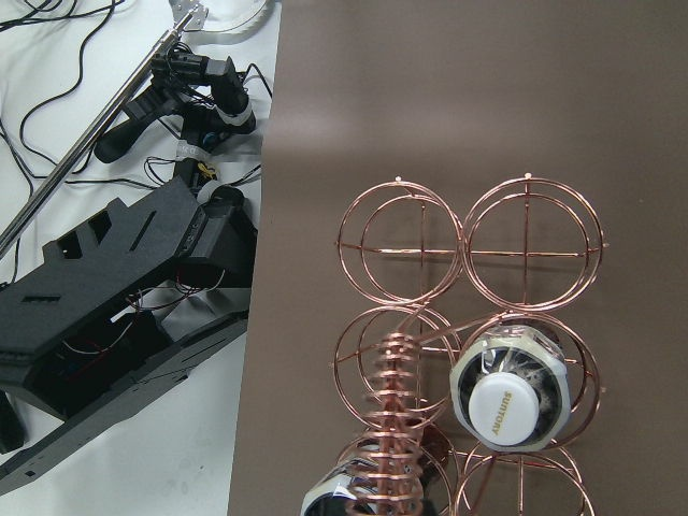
<question>How much further away from here is the spot at column 60, row 105 than the spot at column 655, row 73? A rough figure will do.</question>
<answer>28 cm.</answer>
<question>Depth-wise, which is further back, the spot at column 51, row 254 or the spot at column 376, row 306?</question>
<answer>The spot at column 51, row 254.</answer>
<question>Let me know whether the spot at column 157, row 373 is farther from the camera than 100 cm.</question>
<answer>No.</answer>
<question>Tell me how far into the scene the spot at column 321, row 230 sits, measured from the camera. A rough figure will do.</question>
<answer>49 cm.</answer>
